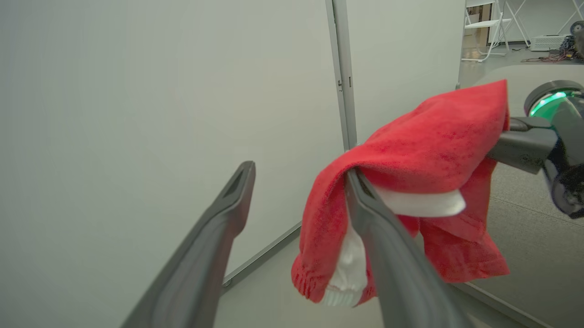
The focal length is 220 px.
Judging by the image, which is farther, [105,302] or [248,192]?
[105,302]

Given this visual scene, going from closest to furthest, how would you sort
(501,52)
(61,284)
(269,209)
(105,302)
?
(61,284)
(105,302)
(269,209)
(501,52)

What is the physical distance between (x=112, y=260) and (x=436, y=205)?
23.89 inches

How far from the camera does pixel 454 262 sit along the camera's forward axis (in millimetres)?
170

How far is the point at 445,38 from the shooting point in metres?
1.068

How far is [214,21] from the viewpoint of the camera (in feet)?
1.513

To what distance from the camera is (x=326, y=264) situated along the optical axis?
11.8 cm

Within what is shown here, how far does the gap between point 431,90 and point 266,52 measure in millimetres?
964

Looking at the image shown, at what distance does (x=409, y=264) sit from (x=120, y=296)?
66.4 cm

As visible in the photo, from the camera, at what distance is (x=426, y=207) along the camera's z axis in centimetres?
11.2

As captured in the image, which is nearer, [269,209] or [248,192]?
[248,192]

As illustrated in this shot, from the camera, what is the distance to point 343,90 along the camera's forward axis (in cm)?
76.6

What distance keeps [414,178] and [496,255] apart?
128 mm

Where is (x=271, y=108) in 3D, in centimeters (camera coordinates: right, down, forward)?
(-5.6, -13.3, 60.6)

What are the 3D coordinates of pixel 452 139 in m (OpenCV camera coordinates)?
(0.082, -0.009, 0.111)

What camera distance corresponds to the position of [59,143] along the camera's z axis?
0.360m

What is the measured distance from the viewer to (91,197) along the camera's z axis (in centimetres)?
40.8

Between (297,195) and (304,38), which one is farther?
(297,195)

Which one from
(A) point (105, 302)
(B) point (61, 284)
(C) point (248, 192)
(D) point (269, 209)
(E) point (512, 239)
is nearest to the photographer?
(C) point (248, 192)

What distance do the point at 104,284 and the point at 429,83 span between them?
142.6cm

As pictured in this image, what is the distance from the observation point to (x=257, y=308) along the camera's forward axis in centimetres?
62.6

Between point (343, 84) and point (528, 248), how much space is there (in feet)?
2.021

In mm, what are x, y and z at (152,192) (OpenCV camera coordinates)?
(-304, 78, 474)
